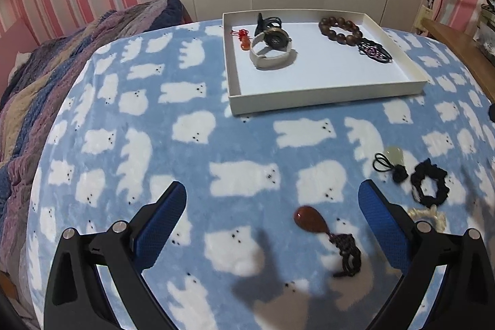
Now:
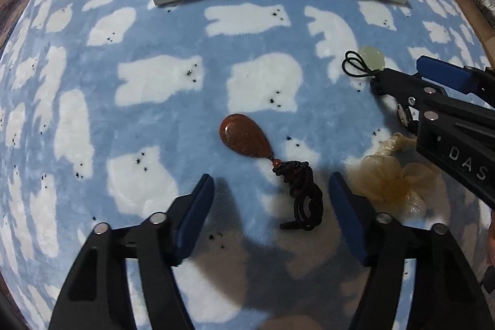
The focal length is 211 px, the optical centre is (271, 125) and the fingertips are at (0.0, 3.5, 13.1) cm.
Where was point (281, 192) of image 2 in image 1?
[333, 253]
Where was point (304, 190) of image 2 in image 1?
[349, 251]
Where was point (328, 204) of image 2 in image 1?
[365, 259]
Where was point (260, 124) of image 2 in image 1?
[320, 211]
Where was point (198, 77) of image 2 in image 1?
[276, 180]
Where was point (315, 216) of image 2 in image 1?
[356, 267]
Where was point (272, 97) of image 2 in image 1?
[327, 192]
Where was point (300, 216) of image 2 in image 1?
[346, 268]
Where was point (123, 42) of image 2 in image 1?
[209, 144]
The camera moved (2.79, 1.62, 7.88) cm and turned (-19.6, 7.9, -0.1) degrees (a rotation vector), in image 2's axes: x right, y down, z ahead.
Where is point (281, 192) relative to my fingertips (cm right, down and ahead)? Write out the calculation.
Match in image 1: (333, 253)
Lens distortion: too large to triangulate
Estimated depth ≈ 13.5 cm
Right of the camera = (x − centre x) × depth / focal length = (281 − 271) × 13.5 / 211 = 0.6 cm
Down from the camera = (y − centre y) × depth / focal length = (192 − 125) × 13.5 / 211 = 4.3 cm
From the fingertips = (right, down, depth) − fingertips = (0.6, 4.3, 13.5) − (0.0, 3.5, 13.1) = (0.6, 0.8, 0.4) cm
Between the fingers? maybe
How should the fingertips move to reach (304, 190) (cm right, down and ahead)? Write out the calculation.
Match in image 1: (349, 251)
Lens distortion: too large to triangulate
Estimated depth ≈ 12.8 cm
Right of the camera ≈ 2.1 cm
Down from the camera ≈ 4.1 cm
From the fingertips = (right, down, depth) − fingertips = (2.1, 4.1, 12.8) − (0.0, 3.5, 13.1) = (2.1, 0.6, -0.3) cm
Between the fingers? maybe
